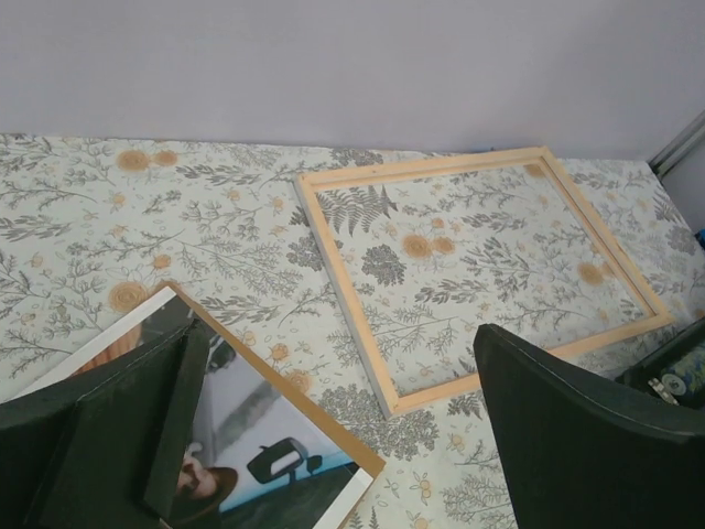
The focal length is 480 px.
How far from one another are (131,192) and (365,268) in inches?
12.01

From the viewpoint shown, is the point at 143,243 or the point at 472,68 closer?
the point at 143,243

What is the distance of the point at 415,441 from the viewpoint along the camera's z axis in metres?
0.493

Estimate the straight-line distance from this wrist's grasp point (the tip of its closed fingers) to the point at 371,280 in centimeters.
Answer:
44.3

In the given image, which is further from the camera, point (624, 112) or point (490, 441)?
point (624, 112)

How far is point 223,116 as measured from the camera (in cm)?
62.6

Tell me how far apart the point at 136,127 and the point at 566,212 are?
639 millimetres

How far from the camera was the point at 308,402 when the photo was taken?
0.484 metres

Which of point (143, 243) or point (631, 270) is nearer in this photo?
point (143, 243)

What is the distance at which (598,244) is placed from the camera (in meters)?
0.719

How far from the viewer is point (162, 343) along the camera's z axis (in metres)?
0.119

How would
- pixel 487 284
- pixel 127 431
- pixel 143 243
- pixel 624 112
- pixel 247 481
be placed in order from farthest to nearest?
pixel 624 112
pixel 487 284
pixel 143 243
pixel 247 481
pixel 127 431

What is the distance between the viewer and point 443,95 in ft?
2.183

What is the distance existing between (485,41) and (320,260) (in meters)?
0.349

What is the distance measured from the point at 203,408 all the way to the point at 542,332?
419 millimetres

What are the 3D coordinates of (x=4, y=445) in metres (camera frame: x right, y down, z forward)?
(-0.046, 0.024, 0.061)

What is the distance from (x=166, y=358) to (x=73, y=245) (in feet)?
1.618

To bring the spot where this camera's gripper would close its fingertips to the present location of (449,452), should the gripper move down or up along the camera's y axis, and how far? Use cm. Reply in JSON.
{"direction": "down", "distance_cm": 17.7}

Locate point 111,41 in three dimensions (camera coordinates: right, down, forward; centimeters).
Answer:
(-26.2, -24.3, 51.0)

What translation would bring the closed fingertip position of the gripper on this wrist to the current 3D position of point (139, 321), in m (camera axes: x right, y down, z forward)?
(-0.219, 0.039, 0.340)

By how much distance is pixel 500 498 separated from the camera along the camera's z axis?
48.0 centimetres

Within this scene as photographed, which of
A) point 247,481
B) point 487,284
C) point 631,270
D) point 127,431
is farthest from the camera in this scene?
point 631,270

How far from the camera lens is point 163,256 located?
544 mm

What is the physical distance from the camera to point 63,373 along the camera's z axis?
444 mm

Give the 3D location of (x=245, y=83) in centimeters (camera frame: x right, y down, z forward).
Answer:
(-13.4, -22.5, 58.9)

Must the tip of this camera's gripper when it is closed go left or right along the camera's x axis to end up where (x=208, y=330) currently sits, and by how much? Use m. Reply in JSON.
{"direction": "left", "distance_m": 0.149}

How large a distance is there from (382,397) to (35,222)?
1.433 feet
